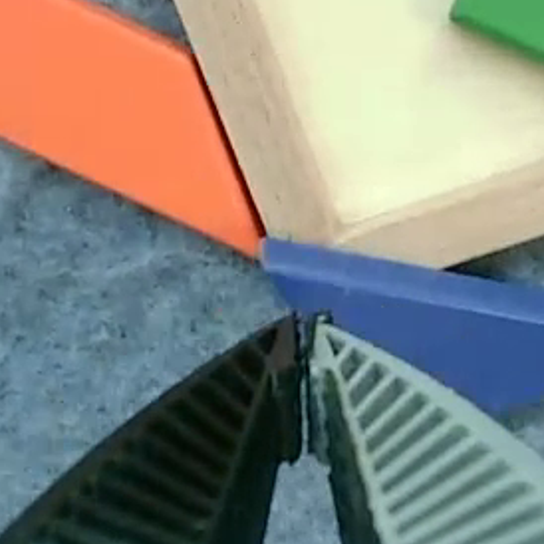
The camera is 0.145 metres above the work surface.
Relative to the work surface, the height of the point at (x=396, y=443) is 0.053 metres.
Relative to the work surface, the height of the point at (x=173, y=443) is 0.055 metres.
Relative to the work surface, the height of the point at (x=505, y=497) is 0.063 metres.
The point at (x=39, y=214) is 0.000 metres above the work surface.
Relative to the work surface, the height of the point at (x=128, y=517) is 0.067 metres.
